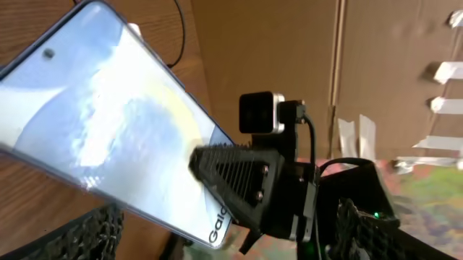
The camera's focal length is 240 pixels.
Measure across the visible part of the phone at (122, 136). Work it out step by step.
True size ≈ 7.4 cm
Endpoints: (97, 191), (157, 61)
Size in the image = √((157 - 97)² + (191 - 61)²) = 143 px
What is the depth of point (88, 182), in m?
0.105
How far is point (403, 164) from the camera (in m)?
0.835
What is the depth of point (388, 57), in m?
0.682
